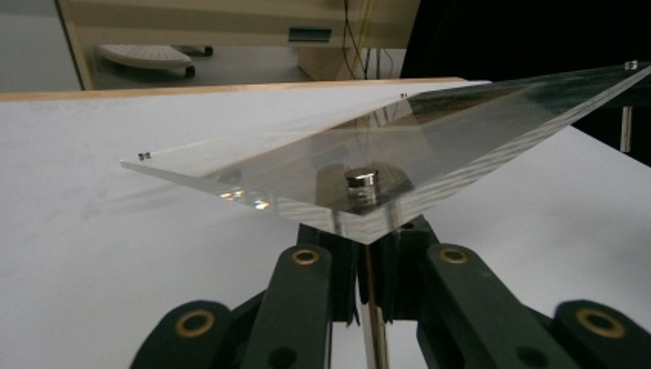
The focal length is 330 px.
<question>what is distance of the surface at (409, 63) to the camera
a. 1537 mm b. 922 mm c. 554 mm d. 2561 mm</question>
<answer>a. 1537 mm</answer>
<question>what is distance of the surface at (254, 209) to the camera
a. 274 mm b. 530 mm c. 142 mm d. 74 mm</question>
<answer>a. 274 mm</answer>
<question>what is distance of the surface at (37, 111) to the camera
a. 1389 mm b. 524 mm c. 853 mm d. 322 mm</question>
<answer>d. 322 mm</answer>
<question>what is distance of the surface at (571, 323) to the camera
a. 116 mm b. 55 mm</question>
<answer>b. 55 mm</answer>
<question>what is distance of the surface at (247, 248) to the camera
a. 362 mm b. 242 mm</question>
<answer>b. 242 mm</answer>
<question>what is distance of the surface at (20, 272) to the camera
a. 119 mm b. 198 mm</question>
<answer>b. 198 mm</answer>
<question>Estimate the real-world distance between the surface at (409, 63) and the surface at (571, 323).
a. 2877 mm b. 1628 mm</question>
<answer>b. 1628 mm</answer>
